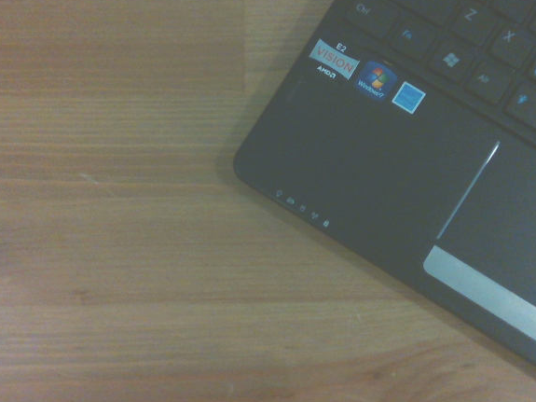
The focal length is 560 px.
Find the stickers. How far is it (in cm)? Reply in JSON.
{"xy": [364, 73], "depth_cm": 23.7}
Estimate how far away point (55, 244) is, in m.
0.242
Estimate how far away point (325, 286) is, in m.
0.237
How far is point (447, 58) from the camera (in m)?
0.233
